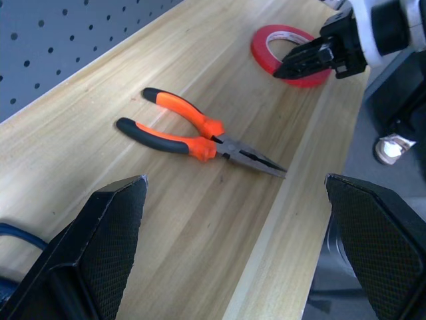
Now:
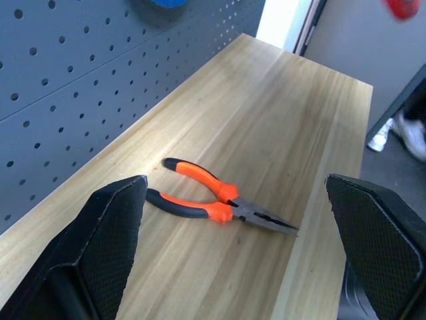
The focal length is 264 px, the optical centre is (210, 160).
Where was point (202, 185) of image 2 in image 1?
[185, 120]
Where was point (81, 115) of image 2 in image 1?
[41, 24]
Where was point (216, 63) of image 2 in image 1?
out of view
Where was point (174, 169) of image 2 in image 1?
[155, 101]
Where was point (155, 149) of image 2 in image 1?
[134, 79]
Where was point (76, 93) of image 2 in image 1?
out of view
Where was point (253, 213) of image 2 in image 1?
[239, 151]
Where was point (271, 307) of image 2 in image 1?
[251, 247]
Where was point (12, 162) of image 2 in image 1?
out of view
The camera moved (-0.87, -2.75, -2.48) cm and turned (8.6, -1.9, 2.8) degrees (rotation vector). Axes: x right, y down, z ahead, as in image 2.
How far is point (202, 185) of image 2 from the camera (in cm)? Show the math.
In image 1: (185, 120)
Lens distortion: small
With the camera's turn undone = (185, 120) rotated by (-8.6, 1.9, -2.8) degrees = (193, 161)
Shift in y = 161 − 185 = -24 px
Pixels from centre = 161 − 160 = 1 px
Depth = (focal length × move down − pixels from centre × move ahead) / shift = (264 × (-2.75) − 1 × (-2.48)) / (-24) = (-726 − (-2.48)) / (-24) = -723.52 / (-24) = 30.1 cm
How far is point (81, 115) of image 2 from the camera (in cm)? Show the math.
In image 1: (41, 24)
Lens distortion: small
With the camera's turn undone = (41, 24) rotated by (-8.6, 1.9, -2.8) degrees = (58, 80)
Shift in y = 80 − 115 = -35 px
Pixels from centre = 80 − 160 = -80 px
Depth = (focal length × move down − pixels from centre × move ahead) / shift = (264 × (-2.75) − (-80) × (-2.48)) / (-35) = (-726 − 198.4) / (-35) = -924.4 / (-35) = 26.4 cm
